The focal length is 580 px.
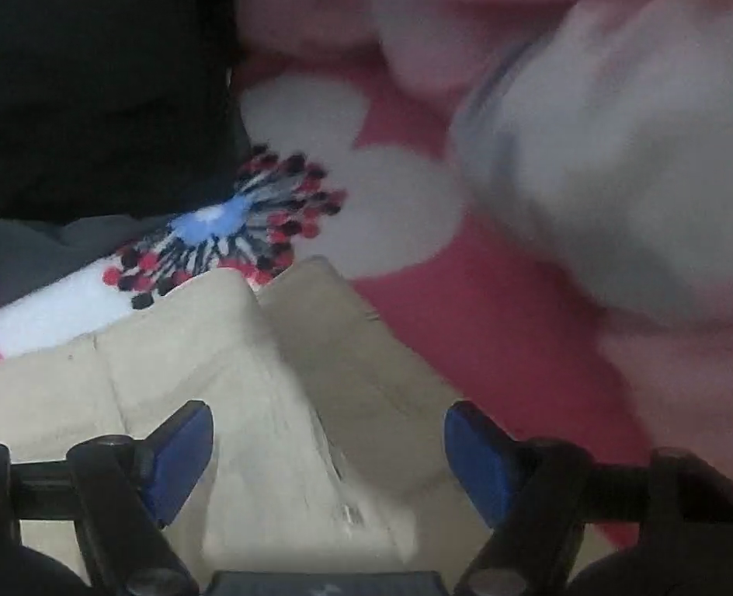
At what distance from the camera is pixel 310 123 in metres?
0.32

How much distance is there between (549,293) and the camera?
239mm

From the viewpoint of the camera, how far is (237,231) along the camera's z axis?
0.27 meters

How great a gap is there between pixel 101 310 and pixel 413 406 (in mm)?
147

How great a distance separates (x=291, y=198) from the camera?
0.29 meters

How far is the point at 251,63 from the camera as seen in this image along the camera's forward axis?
37.1 cm

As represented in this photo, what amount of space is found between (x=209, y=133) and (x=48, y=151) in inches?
3.61

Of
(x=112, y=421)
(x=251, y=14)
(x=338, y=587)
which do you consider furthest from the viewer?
(x=251, y=14)

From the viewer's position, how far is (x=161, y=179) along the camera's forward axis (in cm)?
28.1

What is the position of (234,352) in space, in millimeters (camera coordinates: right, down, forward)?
(-36, 15, 155)

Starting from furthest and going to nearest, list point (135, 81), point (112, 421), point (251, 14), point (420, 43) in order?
point (251, 14) → point (135, 81) → point (420, 43) → point (112, 421)

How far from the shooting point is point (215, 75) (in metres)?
0.31

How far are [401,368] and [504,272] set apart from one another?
0.07 metres

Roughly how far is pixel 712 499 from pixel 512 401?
13.8 centimetres

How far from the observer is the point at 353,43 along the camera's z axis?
34.8 centimetres

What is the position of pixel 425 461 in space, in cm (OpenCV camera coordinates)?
(2.0, 5.4, 18.8)

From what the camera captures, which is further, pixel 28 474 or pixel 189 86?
pixel 189 86

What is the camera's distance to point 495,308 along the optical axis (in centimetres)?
23.8

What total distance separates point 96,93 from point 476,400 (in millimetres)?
231

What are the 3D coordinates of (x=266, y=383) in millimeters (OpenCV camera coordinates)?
(-26, 22, 149)

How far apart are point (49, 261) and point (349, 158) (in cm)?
16.3

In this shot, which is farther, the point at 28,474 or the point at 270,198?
the point at 270,198
